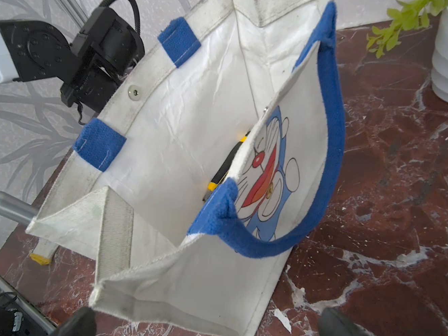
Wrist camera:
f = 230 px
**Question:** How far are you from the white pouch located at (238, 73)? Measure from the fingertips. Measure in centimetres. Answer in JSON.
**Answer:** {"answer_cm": 30.0}

